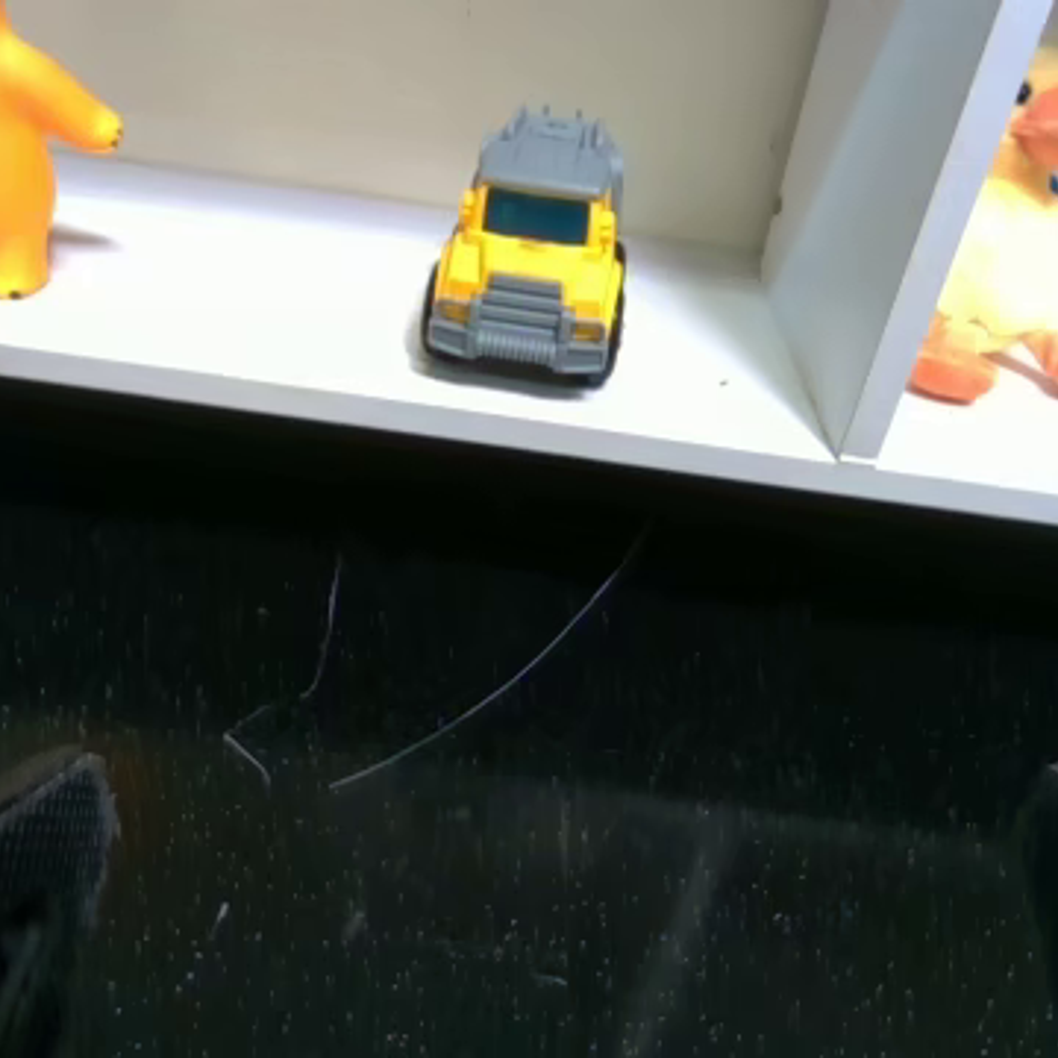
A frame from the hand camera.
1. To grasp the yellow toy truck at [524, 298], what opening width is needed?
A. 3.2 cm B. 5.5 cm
B. 5.5 cm
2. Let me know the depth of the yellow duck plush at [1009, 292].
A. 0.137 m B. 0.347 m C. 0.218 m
B. 0.347 m
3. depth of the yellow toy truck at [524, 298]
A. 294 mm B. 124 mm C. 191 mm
A. 294 mm
